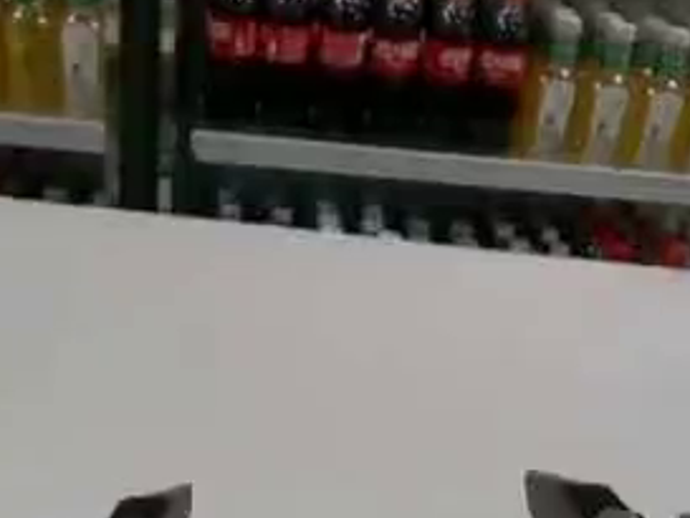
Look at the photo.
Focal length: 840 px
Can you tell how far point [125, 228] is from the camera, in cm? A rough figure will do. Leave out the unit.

60

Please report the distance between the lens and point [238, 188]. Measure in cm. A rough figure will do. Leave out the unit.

134

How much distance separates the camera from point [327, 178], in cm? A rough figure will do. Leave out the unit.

138

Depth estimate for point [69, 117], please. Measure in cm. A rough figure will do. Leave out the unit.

112

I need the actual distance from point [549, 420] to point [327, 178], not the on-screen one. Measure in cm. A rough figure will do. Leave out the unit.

98

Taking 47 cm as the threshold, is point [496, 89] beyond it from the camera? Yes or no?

Yes.

